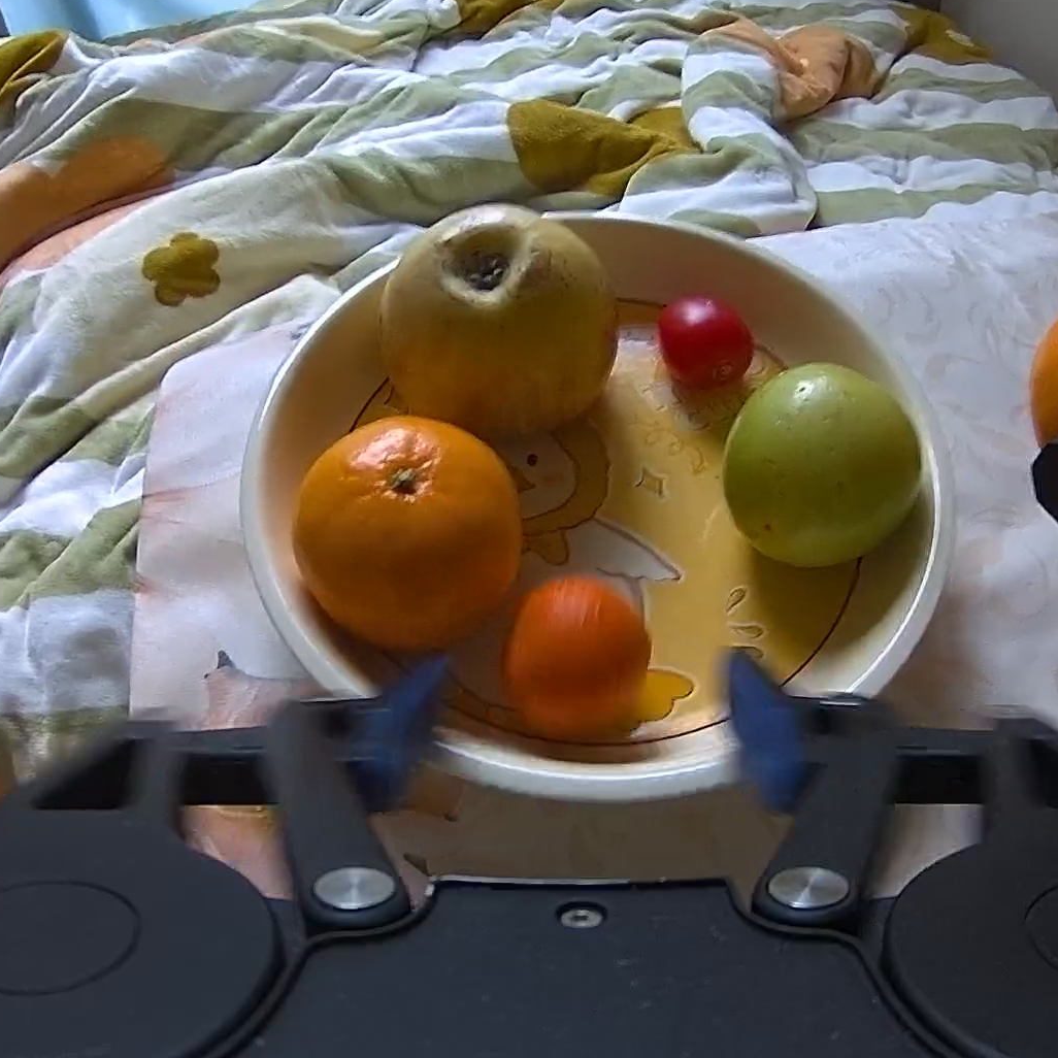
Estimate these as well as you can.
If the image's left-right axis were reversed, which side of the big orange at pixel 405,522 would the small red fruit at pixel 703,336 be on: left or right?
Left.
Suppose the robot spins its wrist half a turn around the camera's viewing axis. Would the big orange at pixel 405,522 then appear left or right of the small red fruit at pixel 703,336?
Right.
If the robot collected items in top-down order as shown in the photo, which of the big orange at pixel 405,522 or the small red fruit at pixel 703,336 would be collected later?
The big orange.
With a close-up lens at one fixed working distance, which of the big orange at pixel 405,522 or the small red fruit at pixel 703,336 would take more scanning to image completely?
The big orange.
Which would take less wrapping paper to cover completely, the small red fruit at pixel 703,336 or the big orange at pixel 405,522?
The small red fruit.
